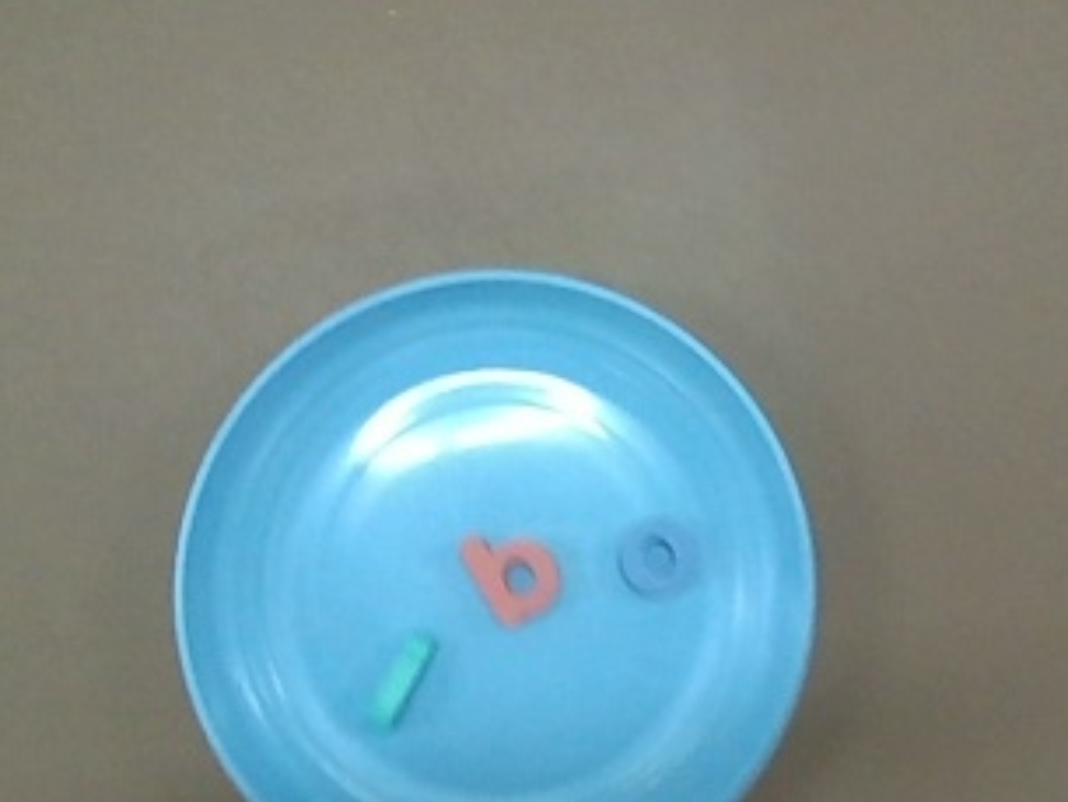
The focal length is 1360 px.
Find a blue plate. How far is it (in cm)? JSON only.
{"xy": [498, 569], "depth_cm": 43.8}
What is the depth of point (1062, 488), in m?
0.462
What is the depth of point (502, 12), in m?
0.463
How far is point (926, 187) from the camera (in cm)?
46.7
